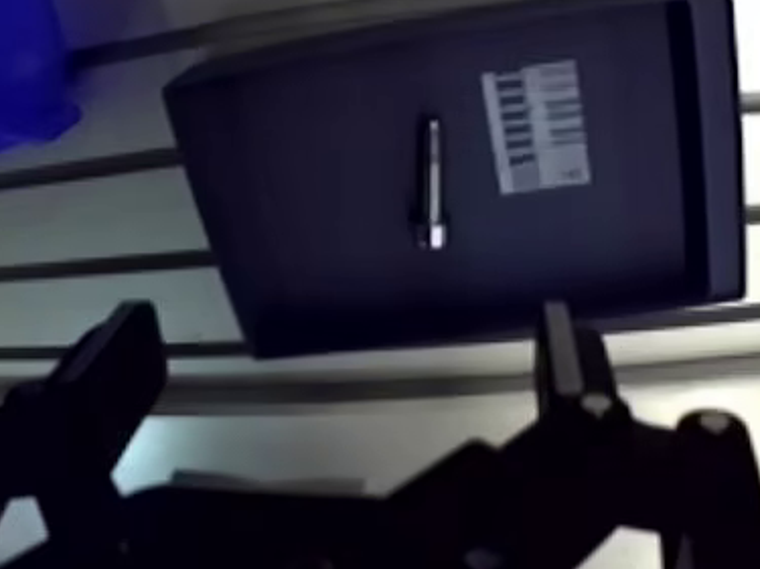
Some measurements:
Edge to edge, how wide is the white barcode label, in centimetres? Roughly is fine.
Answer: 4
Need to know how long the black tray is before moving on. Answer in centimetres. Roughly is fine.
Answer: 21
distance the black tray at <615, 241> and the white barcode label at <536, 108>
Answer in centimetres. Roughly is fine.
Answer: 7
